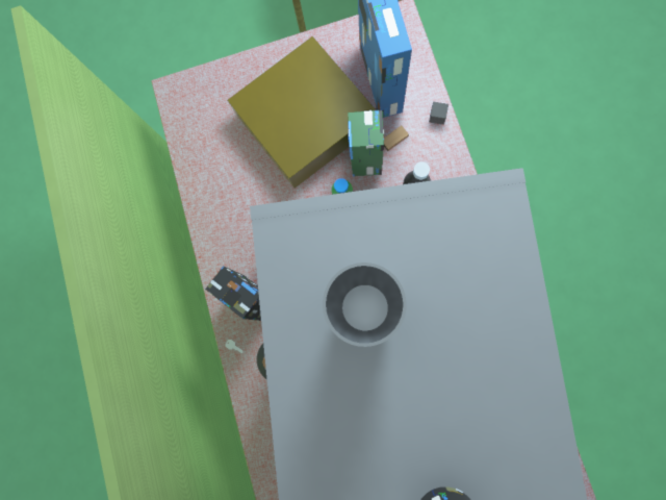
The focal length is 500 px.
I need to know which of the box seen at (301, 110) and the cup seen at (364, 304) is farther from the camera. the box
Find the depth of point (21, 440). approx. 196.4 centimetres
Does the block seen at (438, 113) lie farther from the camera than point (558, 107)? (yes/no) no
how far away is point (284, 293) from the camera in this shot approx. 54.8 centimetres
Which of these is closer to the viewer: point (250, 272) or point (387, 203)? point (387, 203)
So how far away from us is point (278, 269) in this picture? approx. 55.3 centimetres
